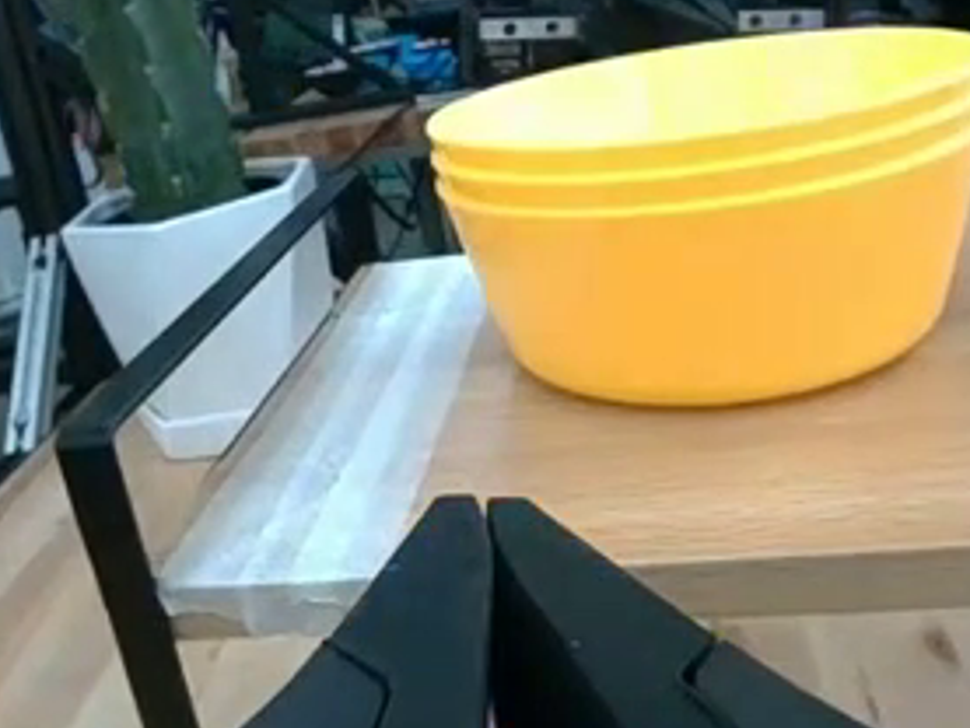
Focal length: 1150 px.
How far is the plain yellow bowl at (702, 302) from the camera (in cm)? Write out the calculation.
Actual size ≈ 9.6 cm
Edge pixels: (490, 314), (961, 243)
Apparent size = √((961 − 490)² + (314 − 243)²) = 476 px
Distance from the camera = focal length × actual size ÷ apparent size = 1150 × 9.6 ÷ 476 = 23.2 cm
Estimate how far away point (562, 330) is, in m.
0.231
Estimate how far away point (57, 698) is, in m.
0.443
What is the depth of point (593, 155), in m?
0.206
